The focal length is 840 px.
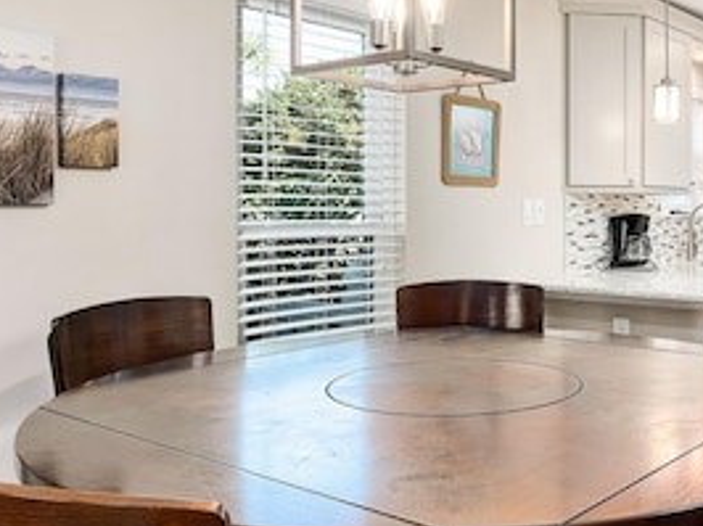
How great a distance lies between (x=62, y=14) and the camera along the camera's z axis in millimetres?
2515

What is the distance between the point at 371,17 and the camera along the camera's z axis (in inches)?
66.2

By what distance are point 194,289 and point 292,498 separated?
69.7 inches

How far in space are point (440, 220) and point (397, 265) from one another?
0.88 ft

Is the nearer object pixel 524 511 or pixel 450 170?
pixel 524 511

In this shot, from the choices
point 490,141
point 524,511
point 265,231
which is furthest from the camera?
point 490,141

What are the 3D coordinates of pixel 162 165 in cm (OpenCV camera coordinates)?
(-55, -31, 275)

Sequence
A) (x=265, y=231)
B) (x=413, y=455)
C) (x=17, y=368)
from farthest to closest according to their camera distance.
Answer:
(x=265, y=231)
(x=17, y=368)
(x=413, y=455)

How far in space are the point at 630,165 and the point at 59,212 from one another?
2849mm

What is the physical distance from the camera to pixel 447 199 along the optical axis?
141 inches

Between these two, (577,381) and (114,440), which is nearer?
(114,440)

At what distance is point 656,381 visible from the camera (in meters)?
1.73

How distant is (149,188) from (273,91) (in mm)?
594

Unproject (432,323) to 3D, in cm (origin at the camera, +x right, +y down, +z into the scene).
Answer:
(28, 20, 279)

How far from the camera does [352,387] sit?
1.83 m

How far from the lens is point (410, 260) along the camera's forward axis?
351 centimetres

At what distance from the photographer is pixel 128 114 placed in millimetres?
2671

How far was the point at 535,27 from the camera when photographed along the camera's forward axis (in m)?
3.99

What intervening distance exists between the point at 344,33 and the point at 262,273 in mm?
1036

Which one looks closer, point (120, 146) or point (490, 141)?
point (120, 146)

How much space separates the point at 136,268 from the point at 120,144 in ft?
1.22

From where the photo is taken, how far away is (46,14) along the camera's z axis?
248 cm

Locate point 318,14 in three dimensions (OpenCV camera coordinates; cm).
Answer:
(-9, -75, 255)
